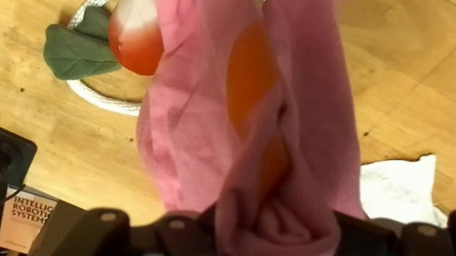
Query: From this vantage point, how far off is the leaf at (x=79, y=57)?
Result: roughly 0.462 m
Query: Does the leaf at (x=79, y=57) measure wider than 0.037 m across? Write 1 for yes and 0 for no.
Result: 1
